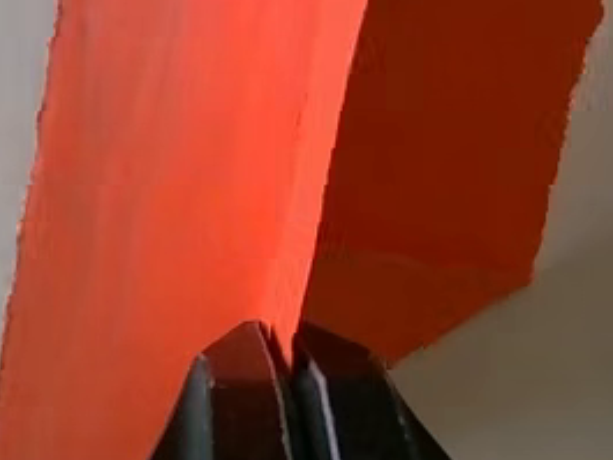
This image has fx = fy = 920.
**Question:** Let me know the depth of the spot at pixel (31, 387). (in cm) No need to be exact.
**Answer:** It's roughly 15 cm from the lens.

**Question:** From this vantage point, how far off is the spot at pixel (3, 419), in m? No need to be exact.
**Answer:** Roughly 0.15 m from the viewpoint.

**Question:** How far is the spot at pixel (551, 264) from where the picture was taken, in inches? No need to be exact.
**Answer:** The camera is 6 in from the spot at pixel (551, 264).

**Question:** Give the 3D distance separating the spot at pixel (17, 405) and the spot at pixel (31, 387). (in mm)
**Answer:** It comes to 4 mm.

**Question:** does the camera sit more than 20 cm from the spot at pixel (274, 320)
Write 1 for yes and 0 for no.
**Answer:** 0

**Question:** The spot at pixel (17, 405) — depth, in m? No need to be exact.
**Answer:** The camera is 0.15 m from the spot at pixel (17, 405).

